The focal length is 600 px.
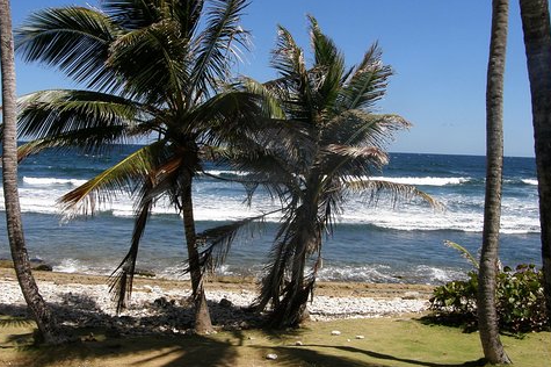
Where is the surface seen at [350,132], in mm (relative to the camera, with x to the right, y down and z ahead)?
(1044, -704, 8358)

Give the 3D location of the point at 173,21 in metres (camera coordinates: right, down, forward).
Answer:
(-1.31, -2.07, 7.53)

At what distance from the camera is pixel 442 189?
44.8 meters

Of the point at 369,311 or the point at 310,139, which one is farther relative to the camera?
the point at 369,311

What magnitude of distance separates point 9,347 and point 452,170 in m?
67.7

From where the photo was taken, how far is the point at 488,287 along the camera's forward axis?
694cm

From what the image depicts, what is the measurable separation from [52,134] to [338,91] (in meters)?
4.23

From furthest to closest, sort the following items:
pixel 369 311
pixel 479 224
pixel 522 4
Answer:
pixel 479 224 → pixel 369 311 → pixel 522 4

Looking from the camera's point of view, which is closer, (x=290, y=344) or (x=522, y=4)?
(x=522, y=4)

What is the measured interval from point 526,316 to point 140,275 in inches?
398

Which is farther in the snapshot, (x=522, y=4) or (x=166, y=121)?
(x=166, y=121)

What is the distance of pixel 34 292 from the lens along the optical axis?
23.9 ft

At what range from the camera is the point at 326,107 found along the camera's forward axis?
29.9 ft

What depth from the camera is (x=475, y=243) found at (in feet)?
75.7

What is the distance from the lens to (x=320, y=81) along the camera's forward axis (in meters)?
9.16

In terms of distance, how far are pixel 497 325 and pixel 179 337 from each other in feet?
13.8

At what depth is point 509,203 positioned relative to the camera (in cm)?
3624

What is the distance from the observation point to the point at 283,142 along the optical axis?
7708mm

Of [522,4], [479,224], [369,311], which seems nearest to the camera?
[522,4]

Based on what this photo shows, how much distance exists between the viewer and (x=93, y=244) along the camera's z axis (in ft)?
65.8

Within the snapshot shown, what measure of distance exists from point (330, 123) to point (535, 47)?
4497mm

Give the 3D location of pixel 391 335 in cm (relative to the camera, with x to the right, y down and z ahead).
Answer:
(169, 221, 894)

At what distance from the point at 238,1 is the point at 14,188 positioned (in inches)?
146
